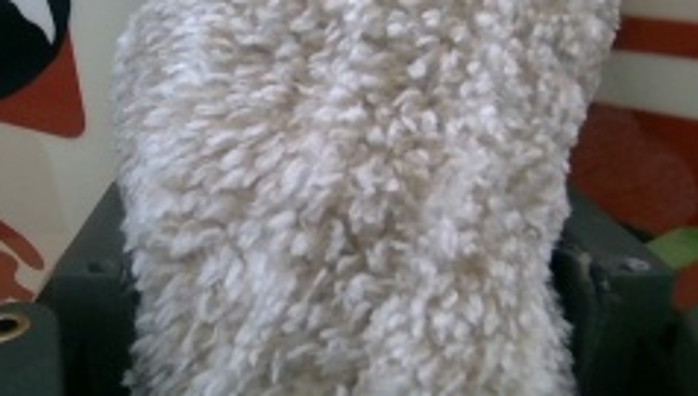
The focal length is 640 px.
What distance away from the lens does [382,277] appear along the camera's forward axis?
6.9 centimetres

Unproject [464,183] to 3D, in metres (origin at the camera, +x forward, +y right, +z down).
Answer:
(0.072, 0.013, -0.002)

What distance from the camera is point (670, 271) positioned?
3.01 inches

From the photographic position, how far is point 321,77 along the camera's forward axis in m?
0.072

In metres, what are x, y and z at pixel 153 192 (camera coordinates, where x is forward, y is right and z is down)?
(0.071, -0.022, -0.001)

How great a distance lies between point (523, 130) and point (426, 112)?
0.038 feet

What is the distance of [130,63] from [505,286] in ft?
0.170

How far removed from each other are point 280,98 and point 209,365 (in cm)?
3.0

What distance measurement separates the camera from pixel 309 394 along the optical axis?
0.067m

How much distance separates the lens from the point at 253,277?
0.069 meters

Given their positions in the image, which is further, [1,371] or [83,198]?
[83,198]

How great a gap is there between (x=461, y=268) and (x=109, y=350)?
0.041 meters

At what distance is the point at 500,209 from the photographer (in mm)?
73

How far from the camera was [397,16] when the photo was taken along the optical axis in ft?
0.235

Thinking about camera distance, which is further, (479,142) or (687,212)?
(687,212)

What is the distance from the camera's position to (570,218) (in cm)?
8.8

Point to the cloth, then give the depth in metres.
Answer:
[350, 192], 0.069 metres

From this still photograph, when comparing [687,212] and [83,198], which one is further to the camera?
[83,198]
